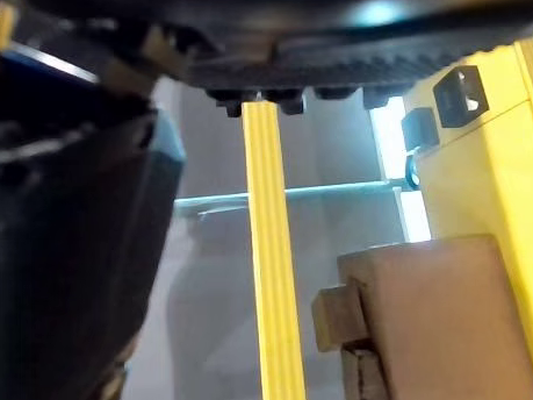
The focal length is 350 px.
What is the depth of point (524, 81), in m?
0.636
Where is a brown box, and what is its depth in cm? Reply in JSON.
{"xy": [439, 305], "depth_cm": 68.7}
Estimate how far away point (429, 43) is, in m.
0.055
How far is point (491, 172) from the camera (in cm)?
73.4
